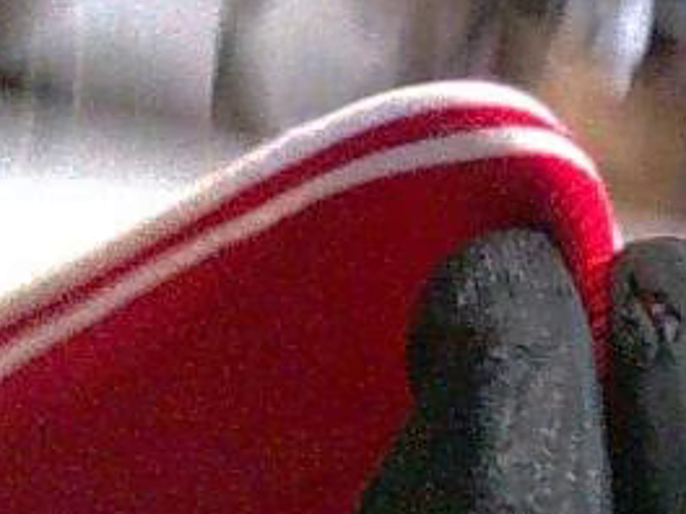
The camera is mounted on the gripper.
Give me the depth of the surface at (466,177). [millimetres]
Roughly 95 millimetres.
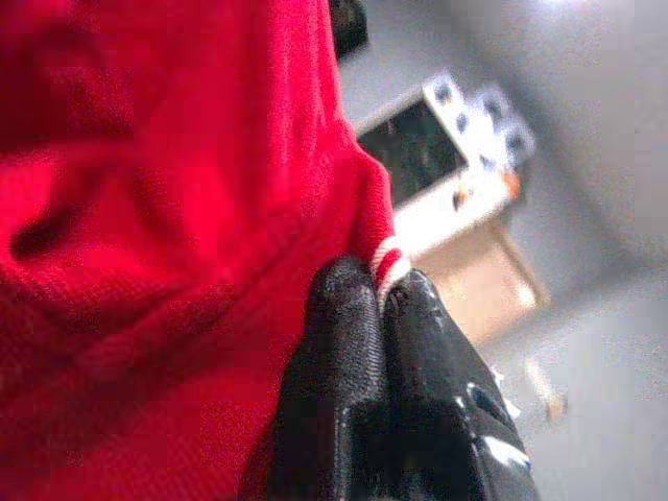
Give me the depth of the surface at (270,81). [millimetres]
Roughly 101 millimetres.
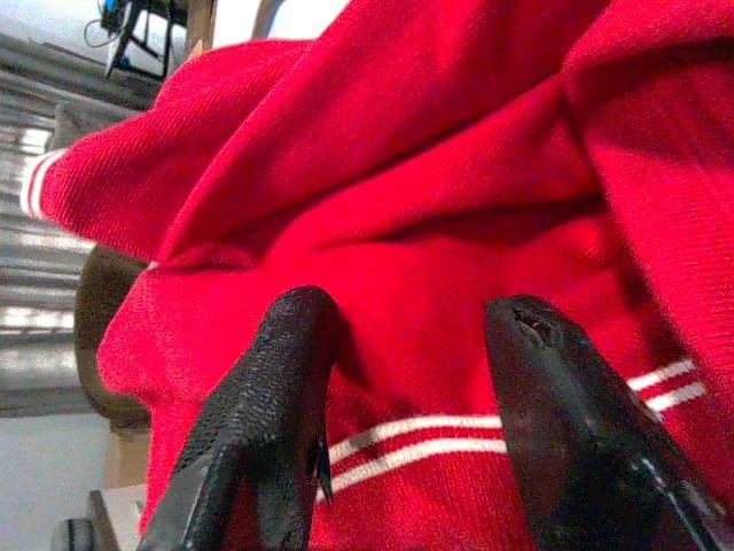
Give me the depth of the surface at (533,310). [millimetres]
Roughly 83 millimetres.
